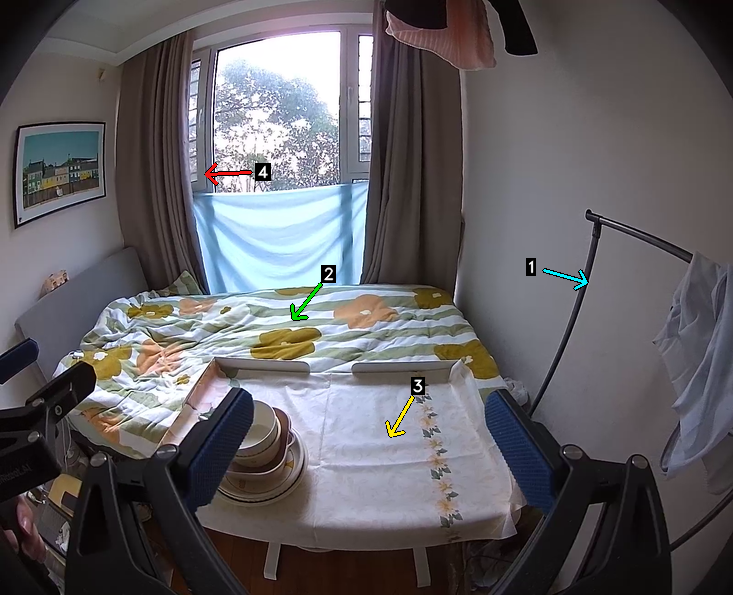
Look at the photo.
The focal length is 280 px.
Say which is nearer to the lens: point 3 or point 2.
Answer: point 3
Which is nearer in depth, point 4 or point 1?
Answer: point 1
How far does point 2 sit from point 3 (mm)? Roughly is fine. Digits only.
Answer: 899
